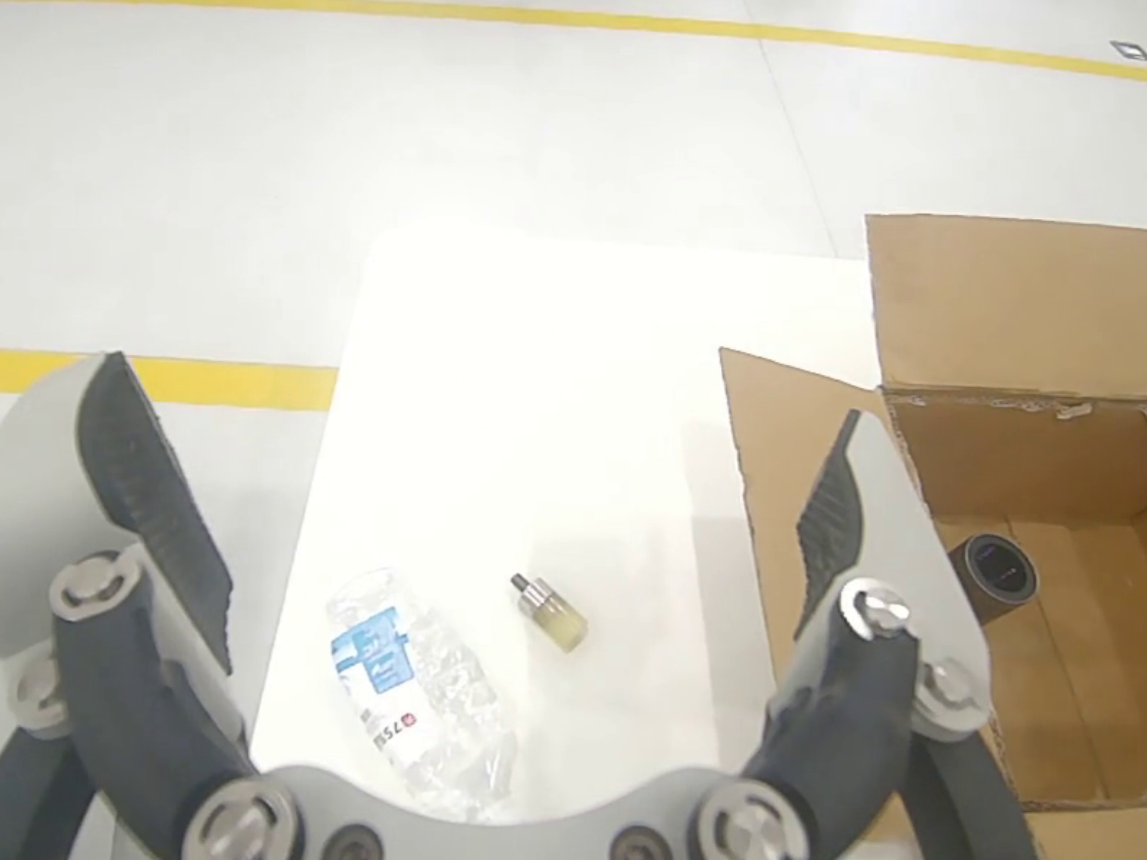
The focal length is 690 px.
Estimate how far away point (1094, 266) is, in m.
0.44
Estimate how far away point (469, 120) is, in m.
1.86
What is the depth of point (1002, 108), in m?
2.05
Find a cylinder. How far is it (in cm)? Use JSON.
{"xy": [993, 572], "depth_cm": 46.5}
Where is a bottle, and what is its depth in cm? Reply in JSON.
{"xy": [416, 697], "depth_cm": 41.0}
